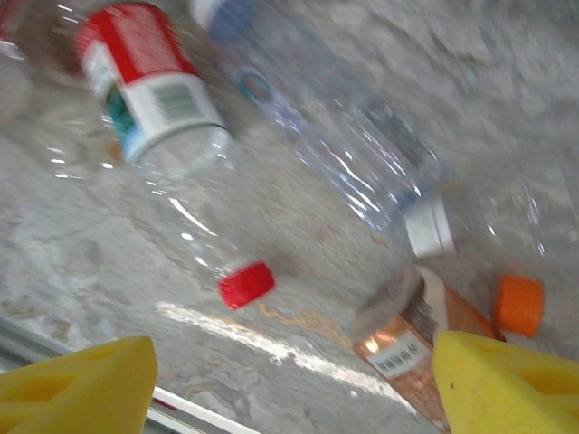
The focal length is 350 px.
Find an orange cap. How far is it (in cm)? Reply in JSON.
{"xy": [518, 306], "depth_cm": 17.5}
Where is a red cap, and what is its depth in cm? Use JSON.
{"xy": [245, 282], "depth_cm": 19.6}
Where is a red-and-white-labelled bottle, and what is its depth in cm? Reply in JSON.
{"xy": [155, 86], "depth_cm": 19.5}
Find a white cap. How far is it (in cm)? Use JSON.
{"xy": [429, 227], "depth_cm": 18.4}
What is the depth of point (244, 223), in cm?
24.4
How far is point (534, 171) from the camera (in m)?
0.203
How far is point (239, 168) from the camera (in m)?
0.246
